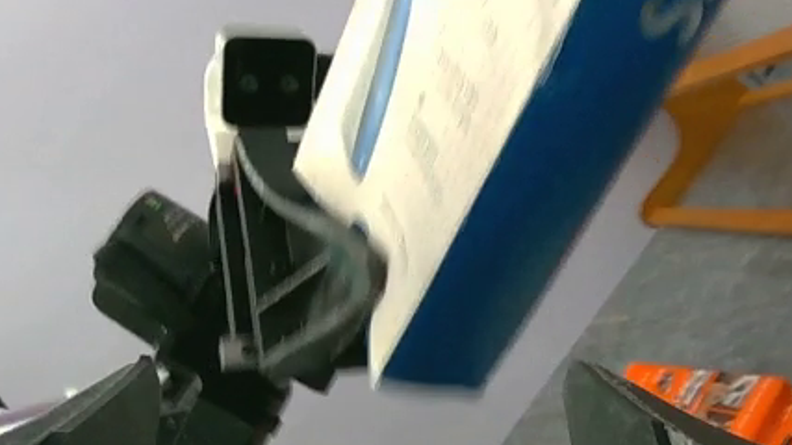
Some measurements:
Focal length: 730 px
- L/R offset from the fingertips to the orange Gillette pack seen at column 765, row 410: 250 millimetres to the right
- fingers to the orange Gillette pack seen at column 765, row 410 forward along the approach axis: 147 millimetres
